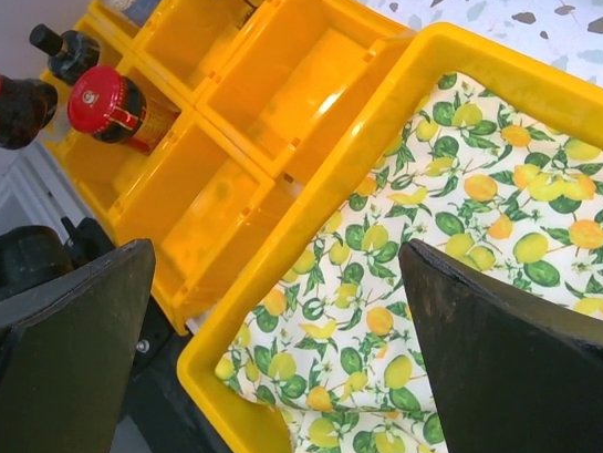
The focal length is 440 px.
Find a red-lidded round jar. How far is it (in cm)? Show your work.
Location: (108, 107)
Edges: (74, 84), (157, 143)
Apparent span = √((157 - 74)² + (143 - 84)²) = 102 px
Real span ≈ 9.1 cm
Distance from the camera = focal length × real span / apparent span = 440 × 9.1 / 102 = 39.3 cm
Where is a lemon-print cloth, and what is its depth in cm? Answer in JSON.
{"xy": [517, 198], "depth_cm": 32.6}
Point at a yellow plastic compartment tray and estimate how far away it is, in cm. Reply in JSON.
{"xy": [573, 106], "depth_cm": 30.4}
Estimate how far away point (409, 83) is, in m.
0.361
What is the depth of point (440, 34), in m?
0.342
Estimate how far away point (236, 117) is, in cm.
44.7
